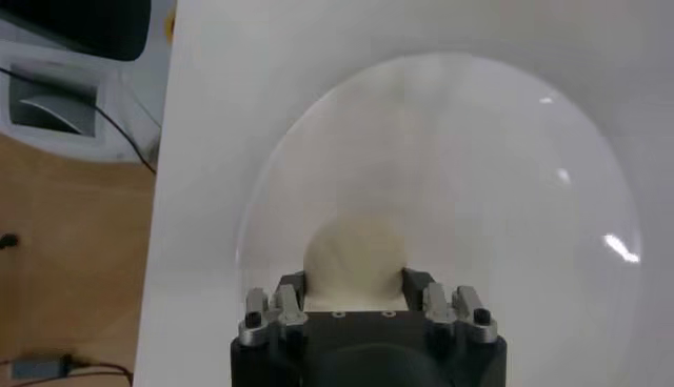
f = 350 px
Question: Estimate the real-world distance between the surface at [520, 72] and the baozi seen at [355, 258].
[A] 185 mm [B] 296 mm
Answer: A

Question: Estimate the real-world distance between the surface at [353, 29] and the surface at [333, 252].
[A] 172 mm [B] 85 mm
Answer: A

Question: Estimate the real-world distance between the surface at [522, 41] and the surface at [143, 309].
[A] 367 mm [B] 659 mm
Answer: A

Question: Estimate the real-world distance between the surface at [139, 148] and the surface at [630, 95].
[A] 860 mm [B] 1364 mm [C] 342 mm [D] 542 mm
Answer: A

Question: Need depth of the baozi seen at [355, 258] from the camera.
[A] 111 mm [B] 53 mm [C] 232 mm [D] 25 mm
Answer: C

Question: Checking: how far is the surface at [143, 309] from my camera right now?
[A] 916 mm [B] 259 mm [C] 487 mm
Answer: B

